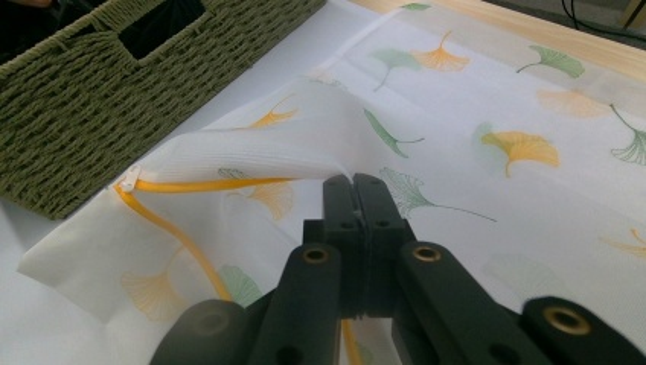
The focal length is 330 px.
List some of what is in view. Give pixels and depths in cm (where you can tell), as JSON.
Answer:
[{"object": "tall basket wall", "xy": [93, 114], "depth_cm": 28.2}, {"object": "orange zipper", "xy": [183, 187]}]

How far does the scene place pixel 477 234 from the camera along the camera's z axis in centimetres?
23.2

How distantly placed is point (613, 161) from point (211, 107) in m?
0.35

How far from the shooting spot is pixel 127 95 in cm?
29.3

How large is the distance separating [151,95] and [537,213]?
33.6cm

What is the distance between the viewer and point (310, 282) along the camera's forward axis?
0.07 metres

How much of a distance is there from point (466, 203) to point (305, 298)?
21.6cm

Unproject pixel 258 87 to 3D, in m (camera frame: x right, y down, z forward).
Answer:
(-0.068, -0.100, 0.349)

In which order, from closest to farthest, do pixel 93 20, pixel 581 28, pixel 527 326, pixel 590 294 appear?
pixel 527 326
pixel 590 294
pixel 93 20
pixel 581 28

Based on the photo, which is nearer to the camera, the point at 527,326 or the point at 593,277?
the point at 527,326

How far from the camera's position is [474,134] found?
276mm

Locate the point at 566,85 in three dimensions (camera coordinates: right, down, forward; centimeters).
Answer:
(21.3, -8.4, 28.7)

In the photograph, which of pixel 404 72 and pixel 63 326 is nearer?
pixel 63 326

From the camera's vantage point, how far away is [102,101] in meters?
0.28

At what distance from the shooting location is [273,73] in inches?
14.01

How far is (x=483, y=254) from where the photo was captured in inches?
8.86

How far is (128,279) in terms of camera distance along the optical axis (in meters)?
0.25

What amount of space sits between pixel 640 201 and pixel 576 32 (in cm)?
19.2
